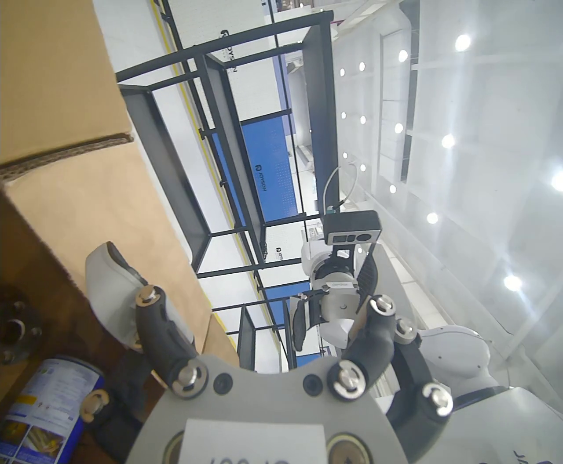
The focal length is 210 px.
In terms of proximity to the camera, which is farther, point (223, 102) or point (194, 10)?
point (194, 10)

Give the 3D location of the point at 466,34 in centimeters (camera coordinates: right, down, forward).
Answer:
(286.3, -292.5, 263.5)

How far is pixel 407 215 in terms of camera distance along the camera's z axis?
520.3cm

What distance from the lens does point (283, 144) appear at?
2781mm

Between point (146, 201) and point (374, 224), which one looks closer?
point (146, 201)

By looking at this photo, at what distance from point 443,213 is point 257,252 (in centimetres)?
488.3

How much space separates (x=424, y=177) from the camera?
171.93 inches

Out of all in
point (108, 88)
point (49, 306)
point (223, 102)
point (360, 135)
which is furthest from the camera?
point (360, 135)

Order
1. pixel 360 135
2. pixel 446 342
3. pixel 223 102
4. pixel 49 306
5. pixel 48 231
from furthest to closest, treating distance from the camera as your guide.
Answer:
pixel 360 135 > pixel 223 102 > pixel 446 342 > pixel 49 306 > pixel 48 231

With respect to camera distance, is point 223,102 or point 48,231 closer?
point 48,231

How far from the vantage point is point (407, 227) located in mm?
5310

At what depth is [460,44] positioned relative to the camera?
9.100 ft

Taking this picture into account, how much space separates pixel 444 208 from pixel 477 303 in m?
1.937

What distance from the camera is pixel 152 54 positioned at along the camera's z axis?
1756 millimetres

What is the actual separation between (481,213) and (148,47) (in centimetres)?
508.6

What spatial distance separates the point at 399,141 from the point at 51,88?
578.8cm

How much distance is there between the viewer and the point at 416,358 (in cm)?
6.9

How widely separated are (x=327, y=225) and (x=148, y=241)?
19.6cm

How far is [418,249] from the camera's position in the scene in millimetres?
5038

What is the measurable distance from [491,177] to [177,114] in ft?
14.855

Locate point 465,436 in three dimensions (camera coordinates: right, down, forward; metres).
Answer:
(0.320, 0.326, 0.295)

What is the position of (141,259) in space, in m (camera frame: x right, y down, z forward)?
(-0.104, 0.019, 0.169)

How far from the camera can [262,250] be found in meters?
0.960
